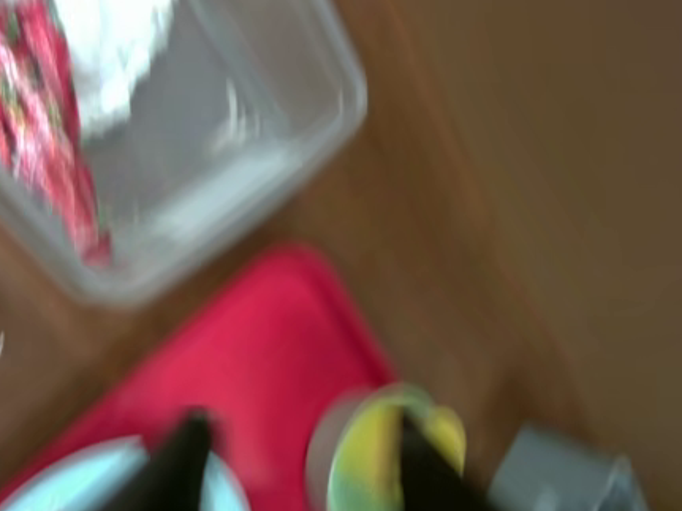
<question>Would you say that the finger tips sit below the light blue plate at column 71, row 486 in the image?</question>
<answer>No.</answer>
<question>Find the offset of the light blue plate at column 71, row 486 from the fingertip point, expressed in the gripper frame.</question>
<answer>About 13 cm to the left, 18 cm down and 13 cm forward.</answer>
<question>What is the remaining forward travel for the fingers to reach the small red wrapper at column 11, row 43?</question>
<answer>20 cm more.</answer>
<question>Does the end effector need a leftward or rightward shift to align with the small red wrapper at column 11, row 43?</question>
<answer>I'd say left.</answer>
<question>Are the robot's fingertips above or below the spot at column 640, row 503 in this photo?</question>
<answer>In the photo, the robot's fingertips are above the spot at column 640, row 503.</answer>
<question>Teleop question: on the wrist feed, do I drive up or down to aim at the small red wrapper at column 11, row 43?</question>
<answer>The answer is up.</answer>
